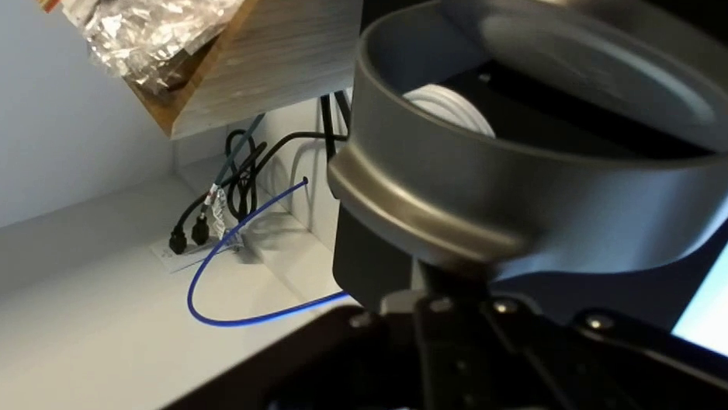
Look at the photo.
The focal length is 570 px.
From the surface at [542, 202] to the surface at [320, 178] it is 79.4 centimetres.
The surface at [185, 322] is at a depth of 81.7 centimetres.
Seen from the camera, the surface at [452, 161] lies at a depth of 13.4 centimetres.
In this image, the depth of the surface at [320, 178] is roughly 91.6 centimetres.
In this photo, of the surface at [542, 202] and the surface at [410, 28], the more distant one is the surface at [410, 28].
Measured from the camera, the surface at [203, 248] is 92.3 centimetres away.
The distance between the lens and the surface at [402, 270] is 35.8 centimetres.
